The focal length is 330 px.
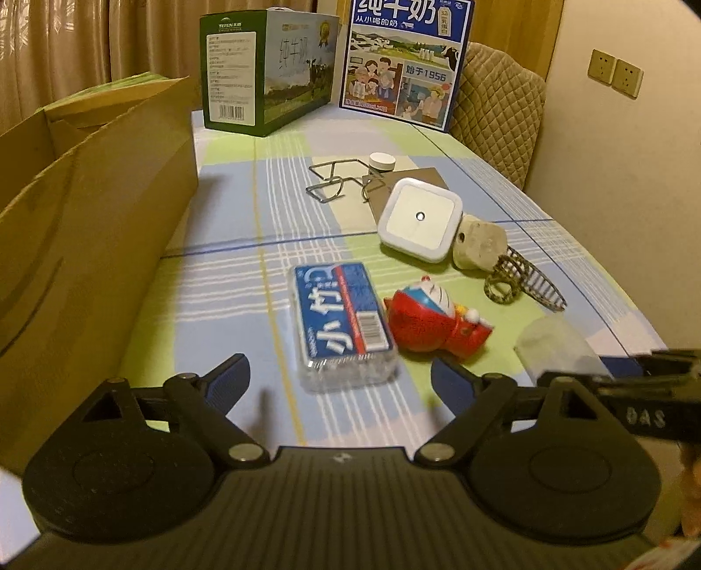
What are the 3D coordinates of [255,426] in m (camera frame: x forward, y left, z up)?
(0.165, 0.049, -0.082)

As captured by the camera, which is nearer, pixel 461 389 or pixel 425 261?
pixel 461 389

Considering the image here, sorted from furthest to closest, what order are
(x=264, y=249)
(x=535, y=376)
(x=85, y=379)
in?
(x=264, y=249)
(x=535, y=376)
(x=85, y=379)

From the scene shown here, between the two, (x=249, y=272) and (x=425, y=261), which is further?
(x=425, y=261)

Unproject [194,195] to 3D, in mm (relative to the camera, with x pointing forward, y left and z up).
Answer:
(328, 165, 92)

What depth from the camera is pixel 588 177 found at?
0.684 meters

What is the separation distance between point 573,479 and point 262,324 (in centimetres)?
20.2

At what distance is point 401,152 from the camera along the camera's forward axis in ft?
1.525

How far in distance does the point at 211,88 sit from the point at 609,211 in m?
0.952

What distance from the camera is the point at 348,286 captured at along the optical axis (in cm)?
20.5

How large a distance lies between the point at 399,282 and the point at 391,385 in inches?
3.72

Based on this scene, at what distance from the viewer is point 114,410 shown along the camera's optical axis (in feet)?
0.243

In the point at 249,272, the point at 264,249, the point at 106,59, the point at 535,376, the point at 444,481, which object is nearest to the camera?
the point at 444,481

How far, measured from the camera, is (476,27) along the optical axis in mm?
561

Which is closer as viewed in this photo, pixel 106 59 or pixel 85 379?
pixel 85 379

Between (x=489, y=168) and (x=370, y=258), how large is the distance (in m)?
0.333

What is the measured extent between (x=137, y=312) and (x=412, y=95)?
577mm

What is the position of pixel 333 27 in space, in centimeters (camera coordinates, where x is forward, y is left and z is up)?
(50.5, 1.9, 49.2)

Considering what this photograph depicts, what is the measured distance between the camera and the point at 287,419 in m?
0.171

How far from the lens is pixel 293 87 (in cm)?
47.4

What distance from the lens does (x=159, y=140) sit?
0.708 ft

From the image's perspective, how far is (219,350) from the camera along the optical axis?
19.9 cm

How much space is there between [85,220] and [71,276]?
0.104 feet
